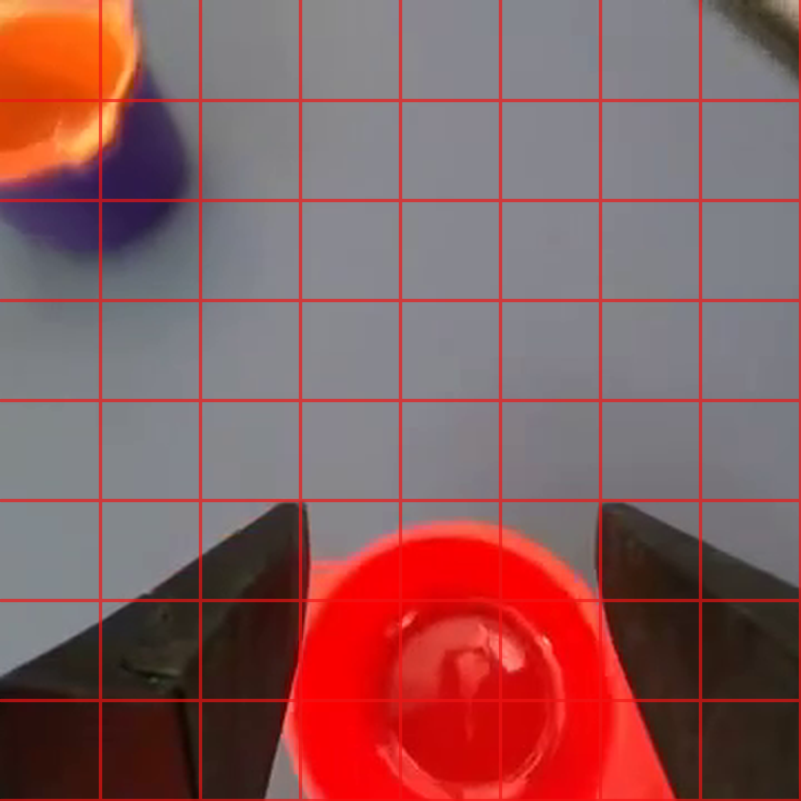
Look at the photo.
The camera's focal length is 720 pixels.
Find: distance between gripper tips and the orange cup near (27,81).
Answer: About 26cm from the orange cup near (27,81).
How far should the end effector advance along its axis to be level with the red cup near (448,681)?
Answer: It's 6cm.
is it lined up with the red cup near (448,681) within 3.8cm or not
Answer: no
